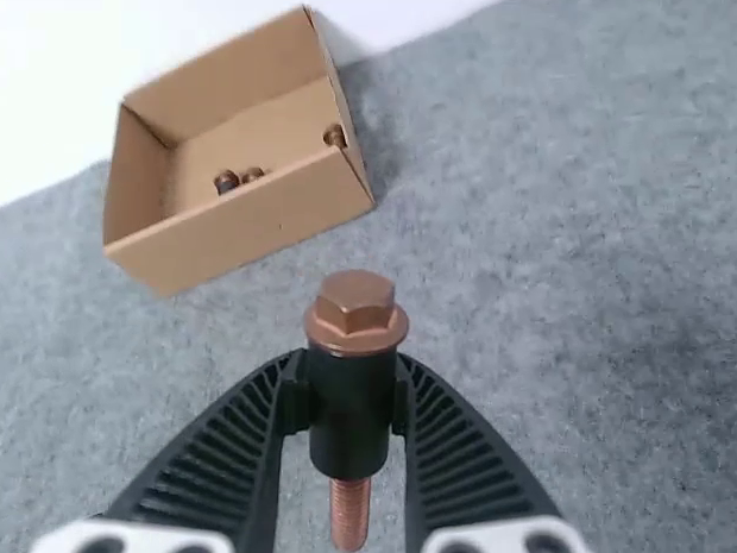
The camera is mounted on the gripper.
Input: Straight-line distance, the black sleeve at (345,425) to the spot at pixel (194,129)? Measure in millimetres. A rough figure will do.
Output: 461 mm
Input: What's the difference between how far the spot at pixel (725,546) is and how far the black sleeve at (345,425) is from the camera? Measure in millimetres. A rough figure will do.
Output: 109 mm
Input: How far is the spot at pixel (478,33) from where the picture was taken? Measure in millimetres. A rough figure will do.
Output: 454 mm
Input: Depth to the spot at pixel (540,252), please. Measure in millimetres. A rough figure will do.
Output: 328 mm
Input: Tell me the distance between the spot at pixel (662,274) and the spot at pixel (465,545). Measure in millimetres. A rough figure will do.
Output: 270 mm
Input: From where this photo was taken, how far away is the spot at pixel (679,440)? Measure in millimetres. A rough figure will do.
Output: 254 mm
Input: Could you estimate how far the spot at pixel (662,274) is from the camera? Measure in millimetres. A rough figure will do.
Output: 295 mm
